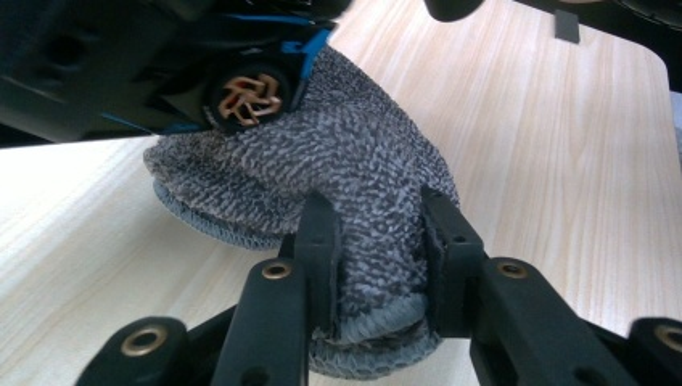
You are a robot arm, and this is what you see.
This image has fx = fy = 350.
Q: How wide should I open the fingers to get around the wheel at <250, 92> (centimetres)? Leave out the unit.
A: 2.2
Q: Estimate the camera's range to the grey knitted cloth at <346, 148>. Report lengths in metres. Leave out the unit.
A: 0.090
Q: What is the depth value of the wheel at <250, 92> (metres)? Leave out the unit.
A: 0.087
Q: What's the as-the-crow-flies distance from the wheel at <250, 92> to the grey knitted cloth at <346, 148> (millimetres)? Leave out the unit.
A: 28
